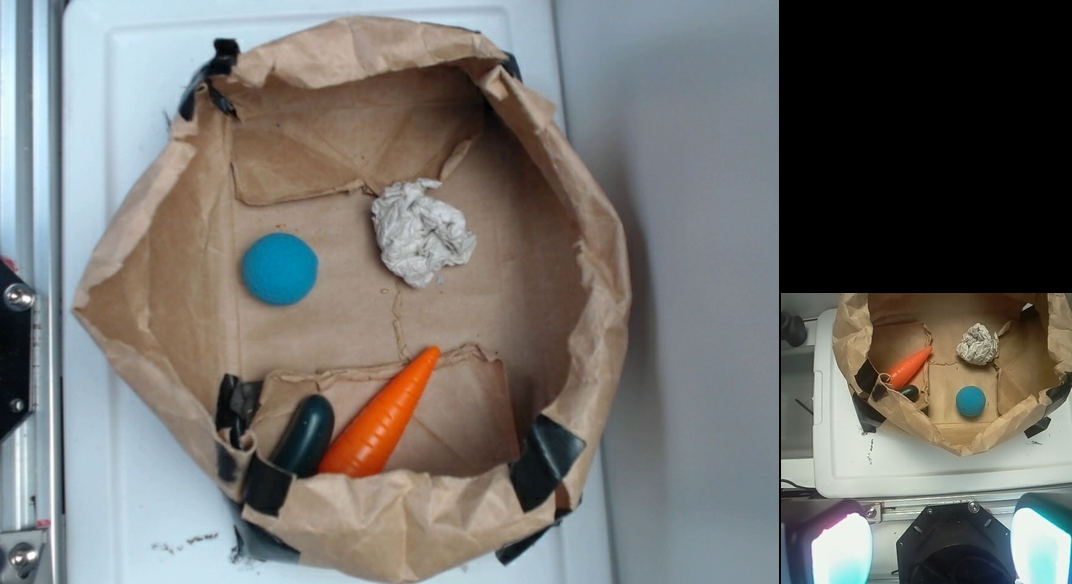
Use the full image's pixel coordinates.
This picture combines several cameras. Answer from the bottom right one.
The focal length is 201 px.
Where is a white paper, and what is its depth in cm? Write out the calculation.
Position in the image: (978, 346)
Edges: (963, 335), (997, 356)
Size in the image = √((997 - 963)² + (356 - 335)²) = 40 px
Real size ≈ 5.5 cm
Distance from the camera = focal length × real size / size in the image = 201 × 5.5 / 40 = 27.6 cm
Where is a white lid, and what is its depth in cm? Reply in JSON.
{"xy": [948, 466], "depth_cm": 28.2}
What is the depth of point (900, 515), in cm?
27.9
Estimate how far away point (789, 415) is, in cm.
31.7
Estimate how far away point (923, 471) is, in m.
0.283
